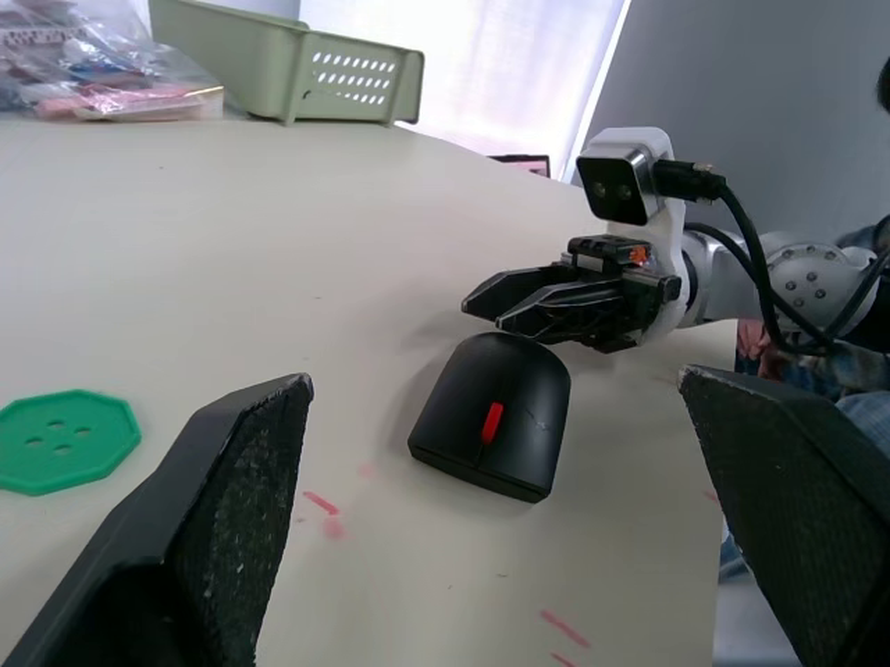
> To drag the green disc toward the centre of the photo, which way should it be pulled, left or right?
Right.
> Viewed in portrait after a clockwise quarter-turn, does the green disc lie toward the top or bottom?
Top.
